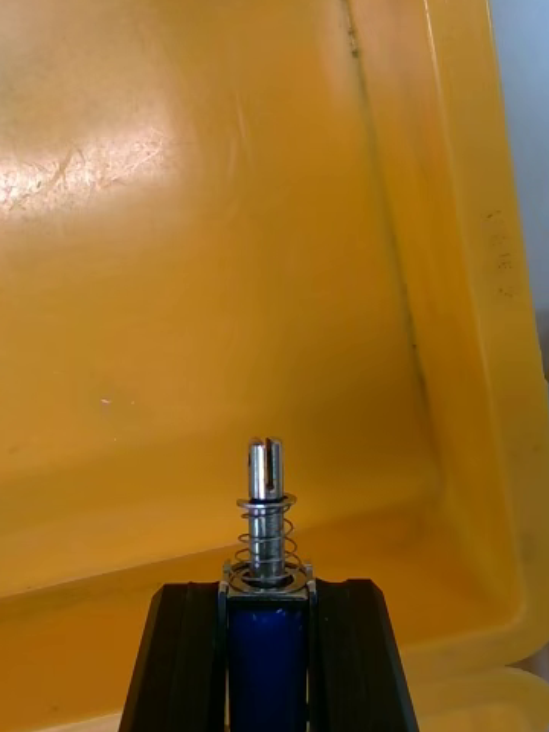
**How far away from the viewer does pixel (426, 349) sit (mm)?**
221

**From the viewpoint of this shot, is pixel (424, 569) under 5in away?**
No.

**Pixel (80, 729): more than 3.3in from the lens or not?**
Yes.

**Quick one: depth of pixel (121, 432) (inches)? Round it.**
9

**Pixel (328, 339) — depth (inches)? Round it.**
9

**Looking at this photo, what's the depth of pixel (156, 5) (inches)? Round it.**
7

